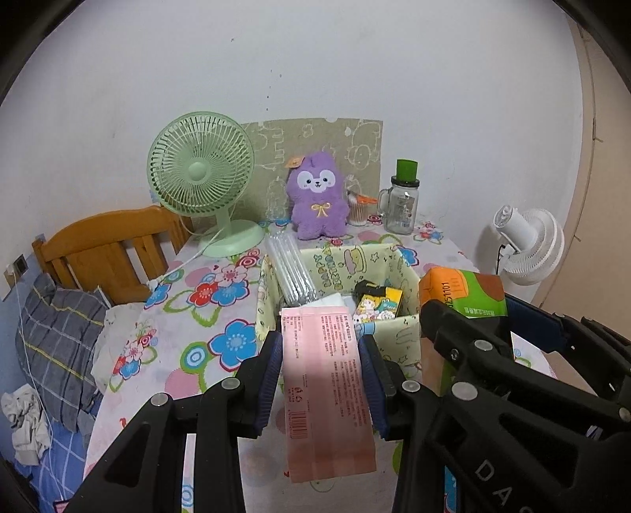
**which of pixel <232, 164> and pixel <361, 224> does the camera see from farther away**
From the camera's viewpoint, the farther of pixel <232, 164> and pixel <361, 224> is pixel <361, 224>.

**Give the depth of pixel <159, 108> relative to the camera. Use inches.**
Along the camera's viewing axis, pixel <159, 108> is 17.0 inches out.

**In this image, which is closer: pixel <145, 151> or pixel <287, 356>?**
Of pixel <145, 151> and pixel <287, 356>, nearest the camera position is pixel <287, 356>.

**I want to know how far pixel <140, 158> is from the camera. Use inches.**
From where the picture was taken, pixel <140, 158> is about 19.8 inches away.

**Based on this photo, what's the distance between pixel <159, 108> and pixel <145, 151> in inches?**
The straight-line distance between pixel <159, 108> and pixel <145, 151> is 5.2 inches.

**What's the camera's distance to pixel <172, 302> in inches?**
Relative to the camera, pixel <172, 302> sits at a depth of 15.7 inches.

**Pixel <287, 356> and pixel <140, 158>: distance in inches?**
The segment joining pixel <287, 356> and pixel <140, 158> has a length of 29.2 inches.

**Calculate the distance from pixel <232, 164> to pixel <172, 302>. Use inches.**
Between pixel <232, 164> and pixel <172, 302>, the distance is 11.0 inches.

